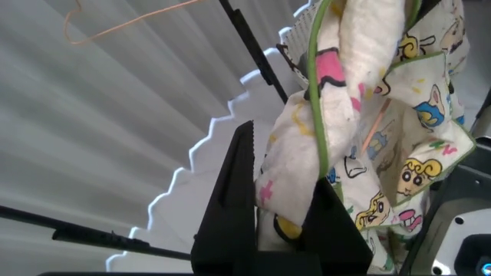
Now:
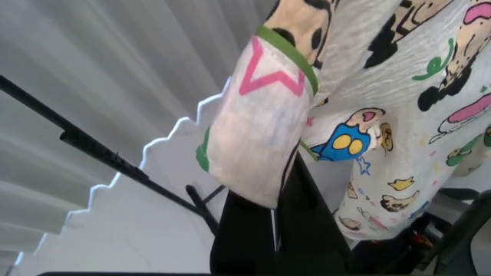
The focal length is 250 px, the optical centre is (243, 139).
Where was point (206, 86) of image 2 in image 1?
[192, 133]
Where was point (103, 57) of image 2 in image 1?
[87, 138]
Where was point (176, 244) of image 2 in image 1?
out of view
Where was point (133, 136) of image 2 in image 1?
[134, 200]
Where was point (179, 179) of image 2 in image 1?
[187, 231]
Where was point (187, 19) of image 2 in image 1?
[156, 81]
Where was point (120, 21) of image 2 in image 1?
[95, 102]
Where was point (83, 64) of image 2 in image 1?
[70, 149]
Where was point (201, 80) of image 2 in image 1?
[185, 129]
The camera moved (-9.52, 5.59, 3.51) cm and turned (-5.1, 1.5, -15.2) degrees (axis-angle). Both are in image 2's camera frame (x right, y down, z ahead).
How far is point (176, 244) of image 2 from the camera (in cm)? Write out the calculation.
Match in image 1: out of view, so can't triangulate
Estimated depth ≈ 110.7 cm
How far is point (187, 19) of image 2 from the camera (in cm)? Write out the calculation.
Match in image 1: (156, 81)
Lens distortion: small
Corrected for the turn = (156, 81) rotated by (5.1, -1.5, 15.2) degrees = (168, 34)
Parallax in x = 168 - 187 = -19 px
Pixels from centre = 168 - 243 = -75 px
Depth = (focal length · move right - pixels from centre · move ahead) / parallax = (250 · (-9.52) - (-75) · 3.51) / (-19) = (-2380 - (-263.25)) / (-19) = -2116.75 / (-19) = 111.4 cm
